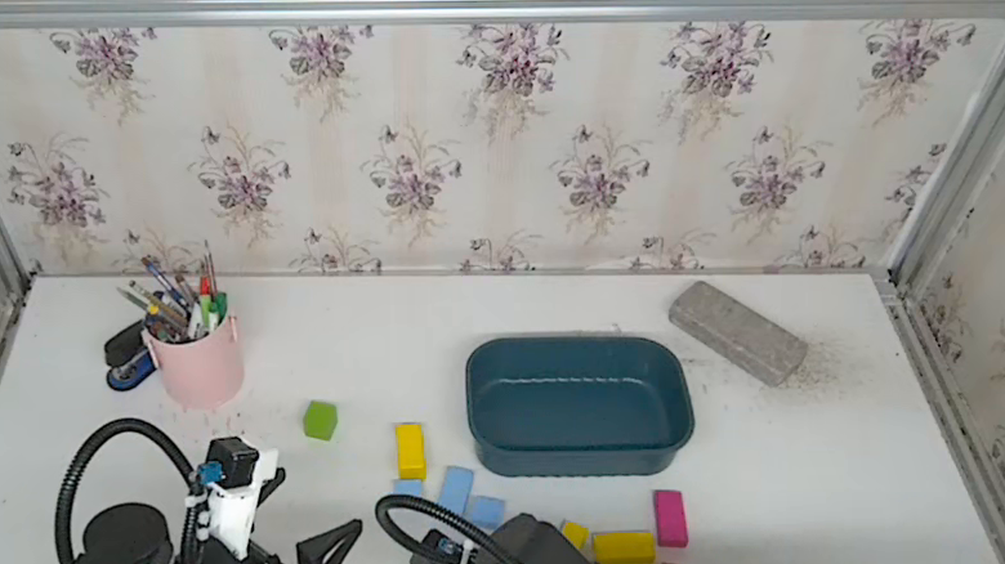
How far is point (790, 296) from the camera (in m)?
1.233
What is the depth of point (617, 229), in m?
1.226
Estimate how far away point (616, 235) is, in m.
1.233
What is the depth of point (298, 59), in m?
1.044
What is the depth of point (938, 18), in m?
1.014
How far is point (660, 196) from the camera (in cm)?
118.8
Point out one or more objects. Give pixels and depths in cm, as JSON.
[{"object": "grey stone brick", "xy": [737, 330], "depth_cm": 113.7}, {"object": "yellow upright block", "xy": [409, 441], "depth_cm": 105.0}, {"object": "black stapler", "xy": [130, 357], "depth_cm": 109.1}, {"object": "teal plastic bin", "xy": [539, 404], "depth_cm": 110.0}, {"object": "pink pen cup", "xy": [205, 372], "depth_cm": 103.3}]
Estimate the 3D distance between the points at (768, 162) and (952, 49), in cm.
22.5
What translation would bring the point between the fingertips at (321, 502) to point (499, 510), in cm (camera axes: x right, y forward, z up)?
16.7, 18.9, -3.6
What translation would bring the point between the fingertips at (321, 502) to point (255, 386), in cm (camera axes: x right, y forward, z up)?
-11.4, 29.6, 9.4
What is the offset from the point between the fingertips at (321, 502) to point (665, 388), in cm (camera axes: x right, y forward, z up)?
36.1, 25.5, 9.3
